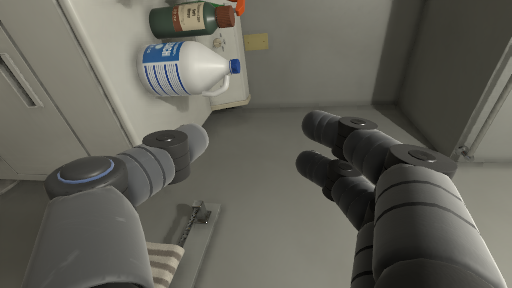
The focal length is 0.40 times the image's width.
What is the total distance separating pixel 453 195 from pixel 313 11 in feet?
3.849

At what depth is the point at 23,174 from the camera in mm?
801

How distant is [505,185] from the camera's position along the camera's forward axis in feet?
2.261

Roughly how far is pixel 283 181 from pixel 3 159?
100.5 centimetres

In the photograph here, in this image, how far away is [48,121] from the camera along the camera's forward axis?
0.621m

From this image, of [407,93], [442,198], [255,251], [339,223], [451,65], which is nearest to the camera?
[442,198]

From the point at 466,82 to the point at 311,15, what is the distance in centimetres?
67.7

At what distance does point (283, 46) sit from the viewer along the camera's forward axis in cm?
113.0

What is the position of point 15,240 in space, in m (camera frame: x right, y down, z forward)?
(-0.785, 0.315, 0.703)

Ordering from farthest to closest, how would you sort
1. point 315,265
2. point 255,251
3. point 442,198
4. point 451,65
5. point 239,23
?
point 239,23 > point 451,65 > point 255,251 > point 315,265 > point 442,198

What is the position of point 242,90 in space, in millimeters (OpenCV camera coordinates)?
(-70, -279, 1124)

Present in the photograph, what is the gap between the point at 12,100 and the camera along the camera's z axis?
59.6 centimetres

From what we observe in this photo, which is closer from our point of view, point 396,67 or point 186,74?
point 186,74

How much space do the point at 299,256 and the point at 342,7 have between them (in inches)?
41.80

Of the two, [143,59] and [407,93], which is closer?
[143,59]

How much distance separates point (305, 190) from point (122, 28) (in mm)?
723

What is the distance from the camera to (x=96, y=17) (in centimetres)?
48.6

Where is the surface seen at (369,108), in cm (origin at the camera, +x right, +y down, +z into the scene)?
(63.4, -19.8, 120.5)

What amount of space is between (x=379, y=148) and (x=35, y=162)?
1.041 meters

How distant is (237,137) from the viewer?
109.1cm

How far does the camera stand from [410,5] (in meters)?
0.956

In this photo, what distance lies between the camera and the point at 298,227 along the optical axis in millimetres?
640
